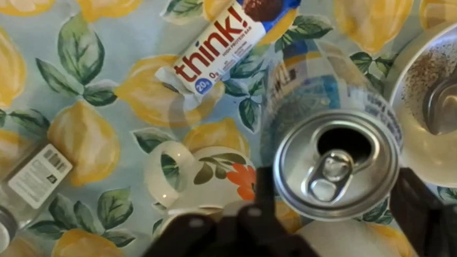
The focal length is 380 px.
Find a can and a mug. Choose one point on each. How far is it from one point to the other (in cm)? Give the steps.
Can: at (332, 132), depth ≈ 15.7 cm
Mug: at (216, 169), depth ≈ 31.6 cm
Offset in the image plane ≈ 7.6 cm
Depth offset = 31.6 - 15.7 = 15.9 cm
Total distance = √(offset in the image plane² + depth offset²) = √(7.6² + 15.9²) = 17.6 cm
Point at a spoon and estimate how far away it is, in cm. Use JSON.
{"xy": [446, 102], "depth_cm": 33.6}
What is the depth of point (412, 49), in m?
0.29
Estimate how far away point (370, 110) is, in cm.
15.4
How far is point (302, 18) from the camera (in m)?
0.31
